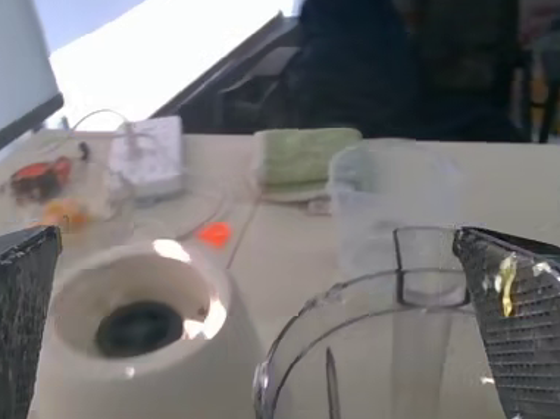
The estimated depth of the surface at (137, 162) from the camera is sixty-eight centimetres.
Looking through the camera, the surface at (247, 155) is about seventy-four centimetres away.
The distance between the lens and the surface at (544, 285) is eight centimetres.
The camera sees the surface at (160, 309) at a depth of thirty-one centimetres.
In this photo, of the surface at (250, 156) and the surface at (59, 202), the more distant one is the surface at (250, 156).
The camera is separated from the surface at (299, 315) by twenty-three centimetres.
